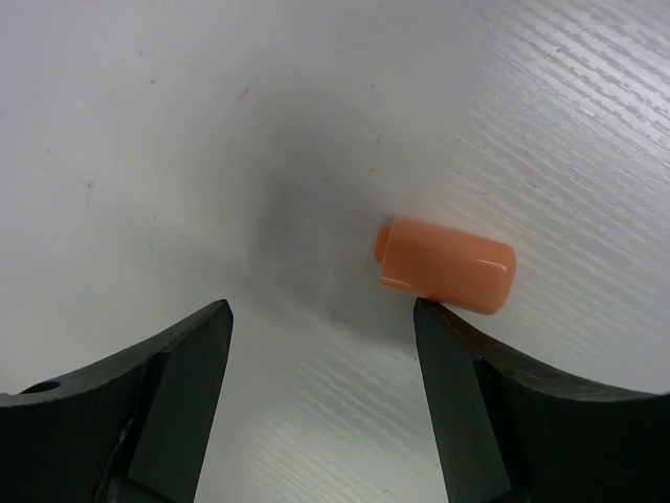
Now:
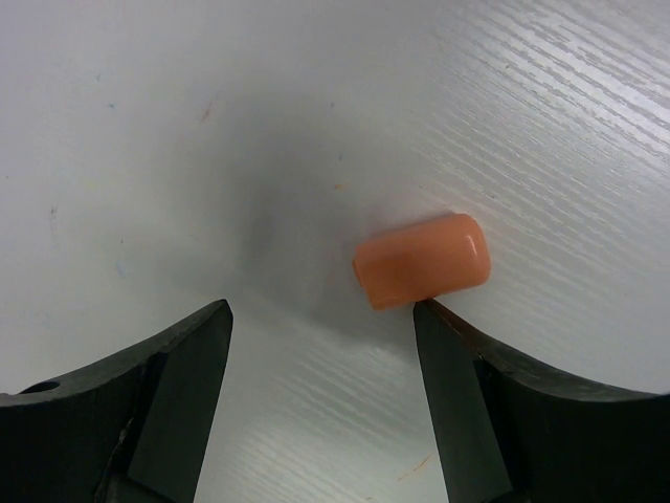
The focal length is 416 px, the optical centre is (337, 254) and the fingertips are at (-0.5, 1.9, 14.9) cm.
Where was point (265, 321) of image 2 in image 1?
[280, 312]
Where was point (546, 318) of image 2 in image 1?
[584, 315]
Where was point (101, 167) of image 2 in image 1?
[136, 144]
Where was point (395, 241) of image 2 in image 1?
[428, 229]
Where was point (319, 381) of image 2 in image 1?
[342, 370]
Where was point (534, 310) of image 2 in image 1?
[571, 307]
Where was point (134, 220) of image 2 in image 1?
[163, 202]
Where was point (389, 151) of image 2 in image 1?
[429, 136]
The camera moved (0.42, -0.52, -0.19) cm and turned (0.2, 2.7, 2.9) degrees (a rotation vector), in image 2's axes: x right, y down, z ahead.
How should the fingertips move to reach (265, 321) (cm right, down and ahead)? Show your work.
Same point in image 1: (280, 312)
Lens distortion: small
Corrected for the turn = (280, 312) rotated by (-0.2, -2.7, -2.9) degrees = (263, 317)
Shift in y = 317 - 321 = -4 px, too small to triangulate
Depth by eye ≈ 16.4 cm
Right of the camera = (x - centre x) * depth / focal length = (265 - 337) * 16.4 / 416 = -2.8 cm
Down from the camera = (y - centre y) * depth / focal length = (321 - 254) * 16.4 / 416 = 2.6 cm
Offset = (right, down, depth) - fingertips = (-2.8, 2.6, 16.4) - (-0.5, 1.9, 14.9) = (-2.3, 0.7, 1.5) cm
Is that point where the fingertips would close? maybe
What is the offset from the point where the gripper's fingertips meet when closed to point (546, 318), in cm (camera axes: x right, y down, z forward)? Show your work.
Same point in image 1: (584, 315)
Lens distortion: small
Corrected for the turn = (584, 315) rotated by (-0.2, -2.7, -2.9) degrees = (561, 303)
Shift in x = 561 - 546 = 15 px
Pixels from centre = 561 - 337 = 224 px
Depth = (focal length * move right - pixels from centre * move ahead) / shift = (416 * 0.42 - 224 * (-0.19)) / 15 = (174.72 - (-42.56)) / 15 = 217.28 / 15 = 14.5 cm
Right of the camera = (x - centre x) * depth / focal length = (546 - 337) * 14.5 / 416 = 7.3 cm
Down from the camera = (y - centre y) * depth / focal length = (318 - 254) * 14.5 / 416 = 2.2 cm
Offset = (right, down, depth) - fingertips = (7.3, 2.2, 14.5) - (-0.5, 1.9, 14.9) = (7.8, 0.3, -0.4) cm
Is that point where the fingertips would close? no
